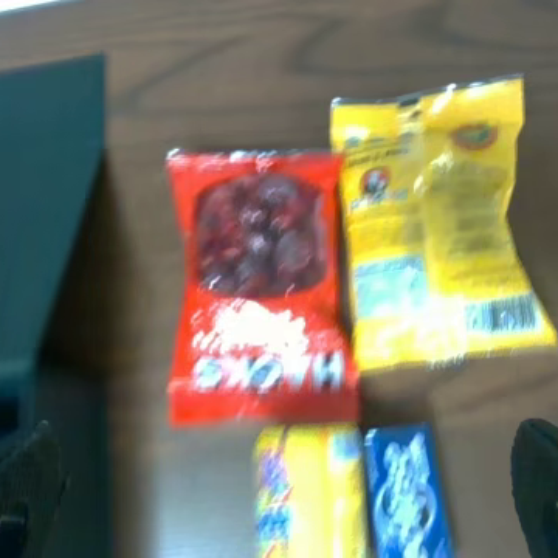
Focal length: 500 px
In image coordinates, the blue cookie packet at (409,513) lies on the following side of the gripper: right.
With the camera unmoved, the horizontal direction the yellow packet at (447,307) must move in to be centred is left.
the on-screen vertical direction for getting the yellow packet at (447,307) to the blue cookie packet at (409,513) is down
